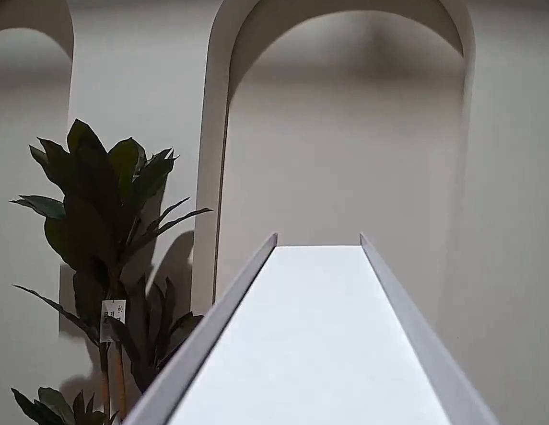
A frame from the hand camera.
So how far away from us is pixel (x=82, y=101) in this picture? Approximately 1.61 m.
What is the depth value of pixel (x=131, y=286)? Approximately 1.51 m.
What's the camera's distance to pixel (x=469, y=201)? Approximately 1.29 m.
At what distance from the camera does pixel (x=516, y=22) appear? Approximately 1.29 m.
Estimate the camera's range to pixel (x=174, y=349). Approximately 1.42 m.
